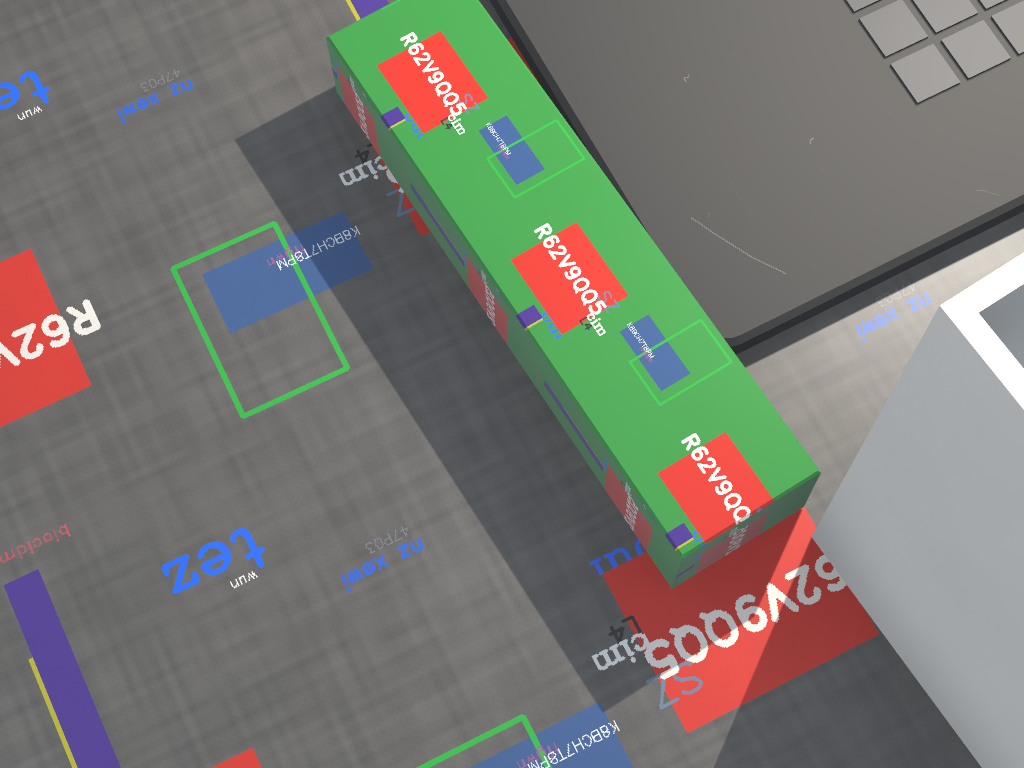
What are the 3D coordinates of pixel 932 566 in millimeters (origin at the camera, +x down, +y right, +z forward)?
(46, 105, 434)

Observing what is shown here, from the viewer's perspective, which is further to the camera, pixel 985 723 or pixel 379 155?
pixel 379 155

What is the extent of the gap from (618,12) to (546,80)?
1.32 inches

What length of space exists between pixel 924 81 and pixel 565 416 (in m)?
0.16

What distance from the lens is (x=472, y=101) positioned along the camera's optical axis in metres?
0.52

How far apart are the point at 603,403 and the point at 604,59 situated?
0.13m

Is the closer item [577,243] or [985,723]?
[985,723]

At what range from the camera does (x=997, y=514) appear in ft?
1.25

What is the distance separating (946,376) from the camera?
0.37 m

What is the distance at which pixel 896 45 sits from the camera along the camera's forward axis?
21.79 inches

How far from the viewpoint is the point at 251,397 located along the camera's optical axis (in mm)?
526

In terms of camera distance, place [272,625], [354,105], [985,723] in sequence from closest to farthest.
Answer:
[985,723]
[272,625]
[354,105]

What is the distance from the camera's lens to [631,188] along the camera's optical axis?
0.54 m

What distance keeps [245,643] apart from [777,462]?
0.16 m

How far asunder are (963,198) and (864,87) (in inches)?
1.90

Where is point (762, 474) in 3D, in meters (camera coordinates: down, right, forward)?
(0.025, 0.069, 0.480)

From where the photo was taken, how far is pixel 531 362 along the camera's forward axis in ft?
1.68

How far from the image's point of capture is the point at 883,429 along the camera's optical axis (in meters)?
0.41

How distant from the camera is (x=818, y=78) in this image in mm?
551

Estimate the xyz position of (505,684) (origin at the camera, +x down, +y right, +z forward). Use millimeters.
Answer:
(86, -2, 494)

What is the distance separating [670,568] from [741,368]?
0.06 metres

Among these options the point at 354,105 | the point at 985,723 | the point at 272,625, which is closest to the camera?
the point at 985,723

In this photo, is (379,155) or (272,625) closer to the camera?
(272,625)
